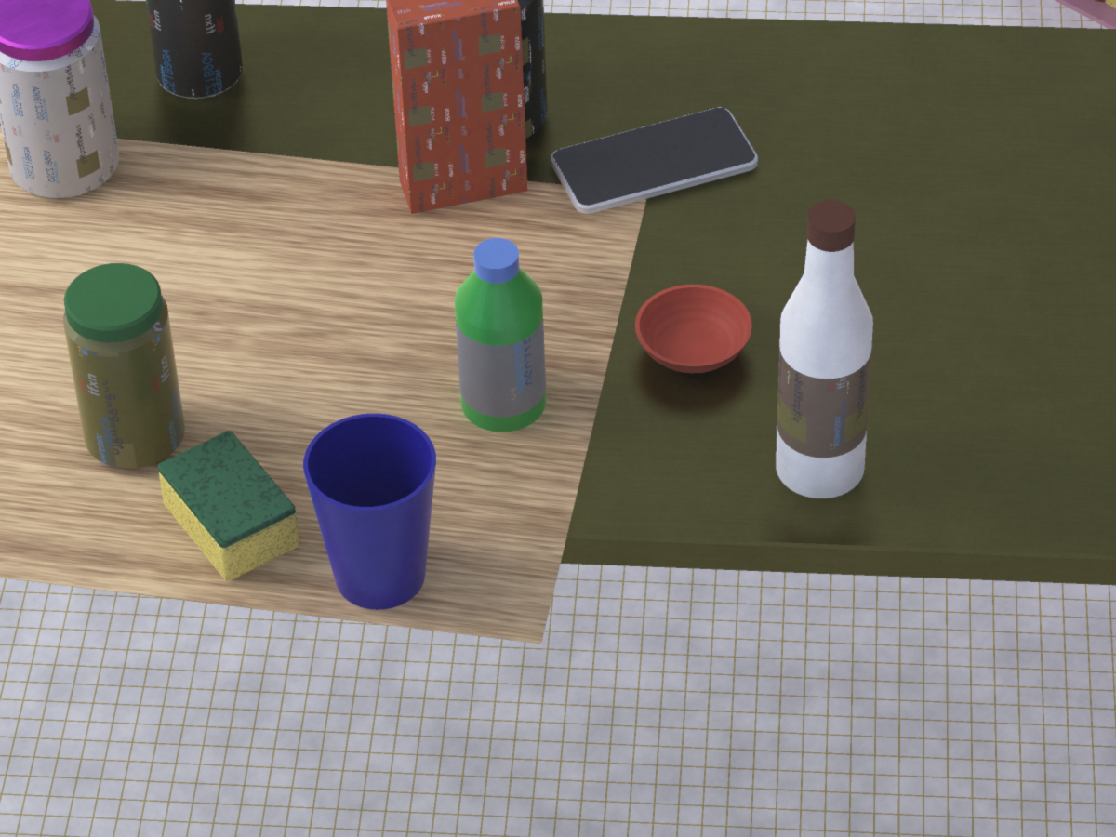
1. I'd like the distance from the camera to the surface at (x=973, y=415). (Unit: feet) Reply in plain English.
The surface at (x=973, y=415) appears at a camera distance of 7.8 feet.
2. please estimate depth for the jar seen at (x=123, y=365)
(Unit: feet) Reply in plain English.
The distance from the camera to the jar seen at (x=123, y=365) is 7.5 feet.
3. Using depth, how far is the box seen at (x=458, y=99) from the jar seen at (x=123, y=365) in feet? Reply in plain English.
The distance from the box seen at (x=458, y=99) to the jar seen at (x=123, y=365) is 1.1 feet.
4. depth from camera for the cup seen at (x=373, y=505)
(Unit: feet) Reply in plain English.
The cup seen at (x=373, y=505) sits 7.5 feet from the camera.
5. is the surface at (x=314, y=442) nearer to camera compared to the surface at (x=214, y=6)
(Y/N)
Y
